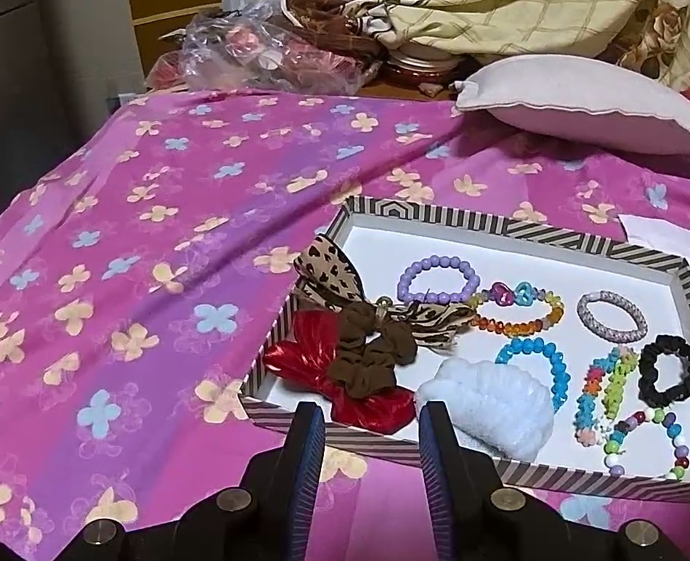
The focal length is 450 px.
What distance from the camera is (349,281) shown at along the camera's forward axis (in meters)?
0.329

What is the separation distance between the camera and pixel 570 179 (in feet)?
1.635

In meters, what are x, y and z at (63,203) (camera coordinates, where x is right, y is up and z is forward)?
(-0.393, 0.111, 0.528)

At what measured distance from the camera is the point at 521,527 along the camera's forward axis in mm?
66

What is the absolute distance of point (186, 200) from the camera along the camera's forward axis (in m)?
0.509

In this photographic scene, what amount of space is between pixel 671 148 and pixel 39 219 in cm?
87.6

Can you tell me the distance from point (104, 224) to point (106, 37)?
120.7cm

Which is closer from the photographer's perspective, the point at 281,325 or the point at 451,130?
the point at 281,325

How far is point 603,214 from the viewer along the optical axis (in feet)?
1.448

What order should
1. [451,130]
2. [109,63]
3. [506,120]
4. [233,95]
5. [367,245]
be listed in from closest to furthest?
[367,245] → [506,120] → [451,130] → [233,95] → [109,63]

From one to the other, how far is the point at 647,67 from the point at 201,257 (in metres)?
1.010

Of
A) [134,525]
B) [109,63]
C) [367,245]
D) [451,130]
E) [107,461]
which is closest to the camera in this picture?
[134,525]

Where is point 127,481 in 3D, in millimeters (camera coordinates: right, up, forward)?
(-148, -132, 253)

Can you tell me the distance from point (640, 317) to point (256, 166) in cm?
46.8

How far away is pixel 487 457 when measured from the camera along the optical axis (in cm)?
9.2

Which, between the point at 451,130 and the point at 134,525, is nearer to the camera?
the point at 134,525

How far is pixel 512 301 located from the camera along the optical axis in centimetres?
34.8

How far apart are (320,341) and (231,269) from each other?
144 millimetres

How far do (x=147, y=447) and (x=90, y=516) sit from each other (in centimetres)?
6.7

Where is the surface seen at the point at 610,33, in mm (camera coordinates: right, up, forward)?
(518, 503, 677)

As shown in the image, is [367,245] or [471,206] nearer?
[367,245]

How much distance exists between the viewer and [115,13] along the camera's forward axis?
1156mm

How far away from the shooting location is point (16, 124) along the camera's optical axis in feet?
3.259
